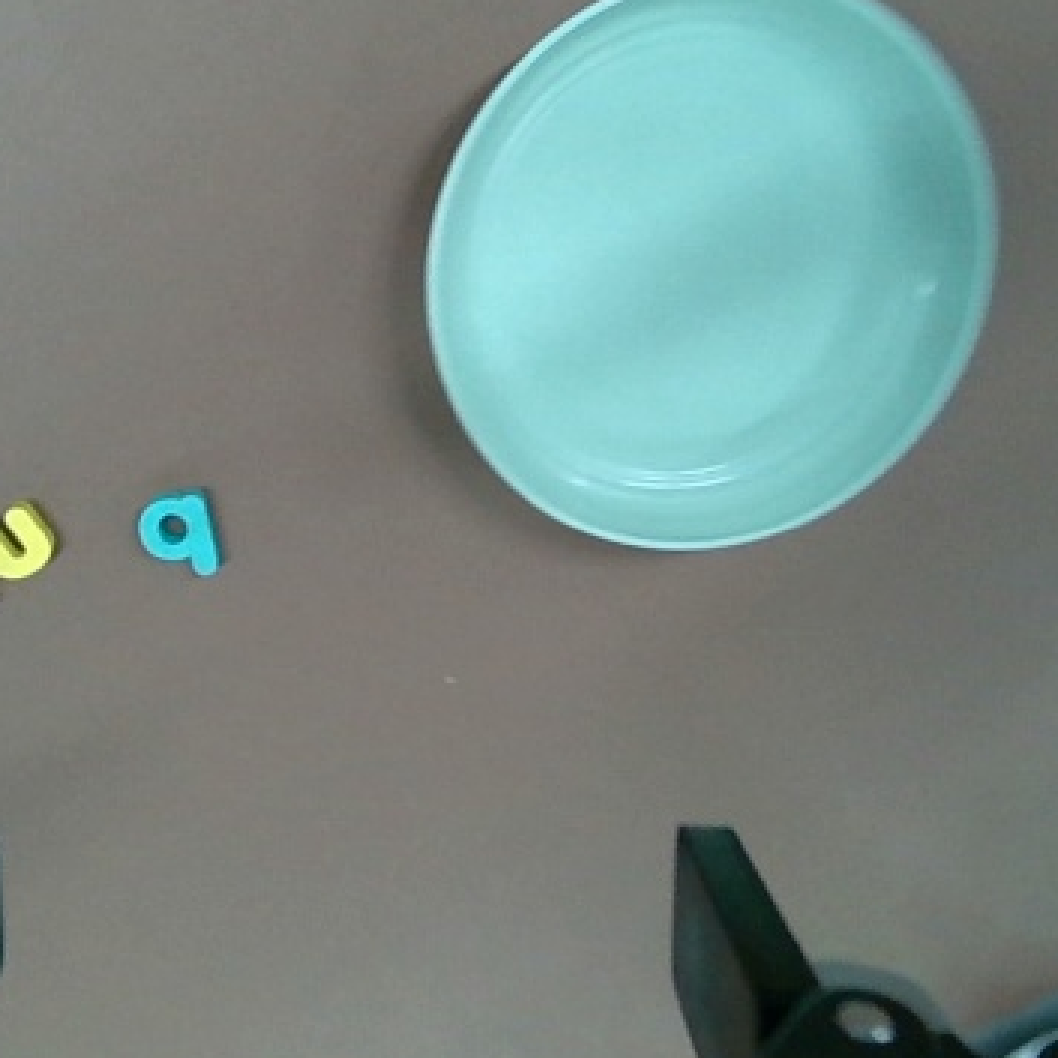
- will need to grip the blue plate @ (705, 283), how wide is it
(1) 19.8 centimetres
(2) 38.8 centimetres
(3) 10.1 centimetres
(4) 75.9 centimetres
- 1
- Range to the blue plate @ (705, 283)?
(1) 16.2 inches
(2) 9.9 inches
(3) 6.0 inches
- 1
